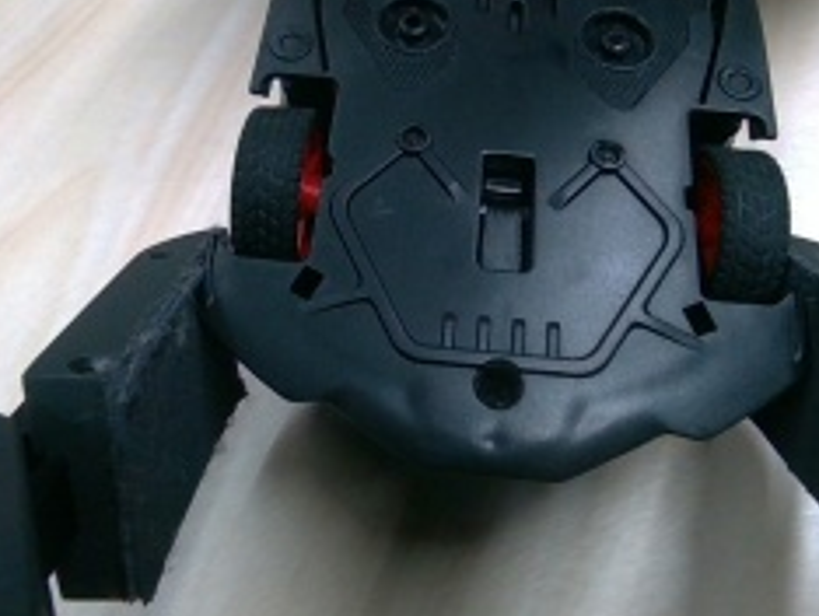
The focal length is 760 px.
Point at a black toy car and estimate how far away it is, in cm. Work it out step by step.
Location: (498, 281)
Edge pixels: (241, 148), (782, 182)
Span in pixels = √((782 − 241)² + (182 − 148)²) = 542 px
True span ≈ 5.9 cm
Depth = focal length × true span ÷ span in pixels = 760 × 5.9 ÷ 542 = 8.3 cm
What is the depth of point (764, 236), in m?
0.079
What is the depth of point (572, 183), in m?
0.081
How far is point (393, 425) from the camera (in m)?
0.072
